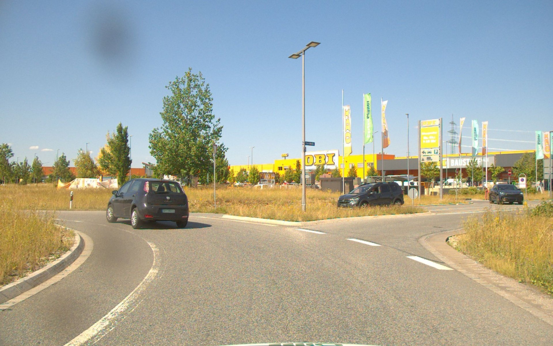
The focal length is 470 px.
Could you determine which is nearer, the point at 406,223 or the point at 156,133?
the point at 406,223

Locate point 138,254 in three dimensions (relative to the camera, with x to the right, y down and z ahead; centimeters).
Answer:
(-278, 156, 908)

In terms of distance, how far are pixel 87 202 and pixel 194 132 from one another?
1525 cm

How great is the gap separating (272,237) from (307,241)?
119cm

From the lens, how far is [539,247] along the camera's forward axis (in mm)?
9012

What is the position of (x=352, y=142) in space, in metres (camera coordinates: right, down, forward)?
(6.28, -2.33, 41.10)

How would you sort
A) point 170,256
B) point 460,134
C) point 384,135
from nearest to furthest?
point 170,256, point 384,135, point 460,134

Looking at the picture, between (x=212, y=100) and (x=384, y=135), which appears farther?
(x=384, y=135)

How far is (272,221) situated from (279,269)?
31.0 ft

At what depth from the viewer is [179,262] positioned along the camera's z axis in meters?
8.22

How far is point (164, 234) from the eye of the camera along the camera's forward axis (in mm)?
12648

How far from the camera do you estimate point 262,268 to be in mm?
8007

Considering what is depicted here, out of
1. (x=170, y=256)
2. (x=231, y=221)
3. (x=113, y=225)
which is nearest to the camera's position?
(x=170, y=256)

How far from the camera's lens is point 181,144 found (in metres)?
42.8

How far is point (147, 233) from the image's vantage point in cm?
1276

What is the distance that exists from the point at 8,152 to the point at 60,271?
58.1 meters

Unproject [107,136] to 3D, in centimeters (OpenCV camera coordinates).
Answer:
(-2363, -434, 6320)

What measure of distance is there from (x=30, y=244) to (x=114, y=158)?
4770 cm

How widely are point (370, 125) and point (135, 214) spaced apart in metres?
32.3

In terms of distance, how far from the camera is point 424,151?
43496 millimetres

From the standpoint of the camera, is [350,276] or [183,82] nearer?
[350,276]

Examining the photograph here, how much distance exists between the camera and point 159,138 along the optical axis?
4223cm

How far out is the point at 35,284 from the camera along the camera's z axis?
248 inches
